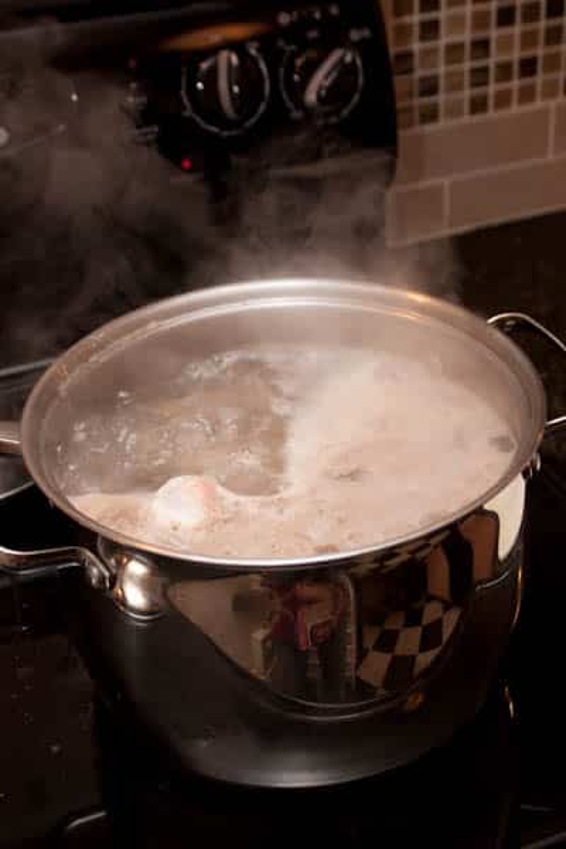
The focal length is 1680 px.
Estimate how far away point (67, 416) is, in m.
0.796
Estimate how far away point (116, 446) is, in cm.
81.6
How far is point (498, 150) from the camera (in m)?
1.339
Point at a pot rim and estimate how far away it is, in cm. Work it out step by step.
Pixel: (297, 295)
Opposite edges: (26, 413), (539, 384)
Span in pixels = √((539 − 26)² + (413 − 384)²) = 514 px
Actual span ≈ 25.1 cm
Distance = focal length × actual span ÷ span in pixels = 1680 × 25.1 ÷ 514 = 82.0 cm
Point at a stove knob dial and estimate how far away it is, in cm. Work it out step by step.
Pixel: (227, 91)
Opposite edges: (194, 118), (263, 61)
Span in pixels = √((263 − 194)² + (118 − 61)²) = 89 px
Actual span ≈ 5.4 cm
Distance = focal length × actual span ÷ span in pixels = 1680 × 5.4 ÷ 89 = 101.9 cm
